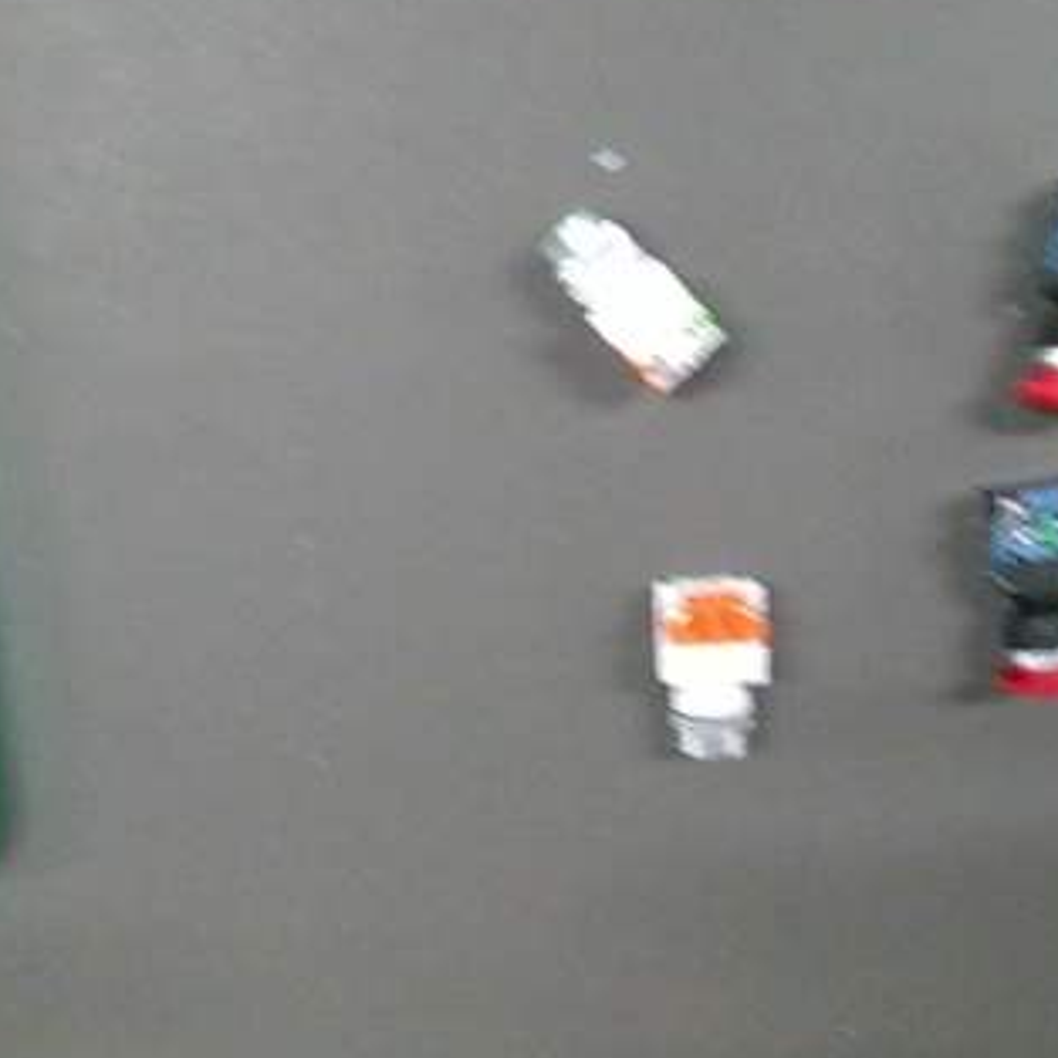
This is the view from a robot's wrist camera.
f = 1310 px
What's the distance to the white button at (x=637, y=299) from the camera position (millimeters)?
Approx. 436 millimeters.

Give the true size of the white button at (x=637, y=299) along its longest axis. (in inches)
Approx. 3 inches.

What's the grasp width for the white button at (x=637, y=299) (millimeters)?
Approx. 32 millimeters.

